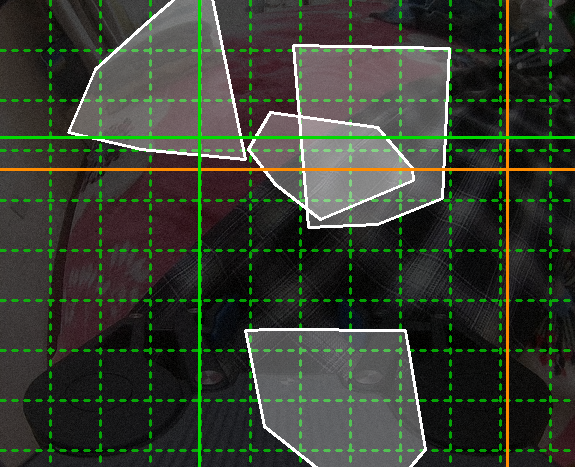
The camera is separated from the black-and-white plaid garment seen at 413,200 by 6.6 inches.
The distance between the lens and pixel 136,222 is 8.4 inches.
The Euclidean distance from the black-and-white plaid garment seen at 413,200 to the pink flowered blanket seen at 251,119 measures 7.2 inches.
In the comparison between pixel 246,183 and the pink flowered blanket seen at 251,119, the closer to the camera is pixel 246,183.
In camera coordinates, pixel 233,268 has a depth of 5.9 inches.
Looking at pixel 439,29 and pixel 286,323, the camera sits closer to pixel 286,323.
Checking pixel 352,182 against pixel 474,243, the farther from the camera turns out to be pixel 352,182.
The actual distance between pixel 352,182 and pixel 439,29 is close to 20.4 inches.
